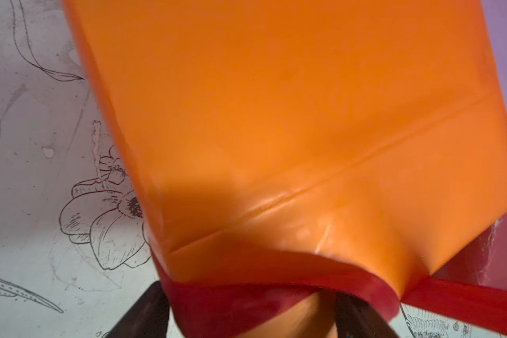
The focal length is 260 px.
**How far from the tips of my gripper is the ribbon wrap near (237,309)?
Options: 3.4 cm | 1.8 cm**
1.8 cm

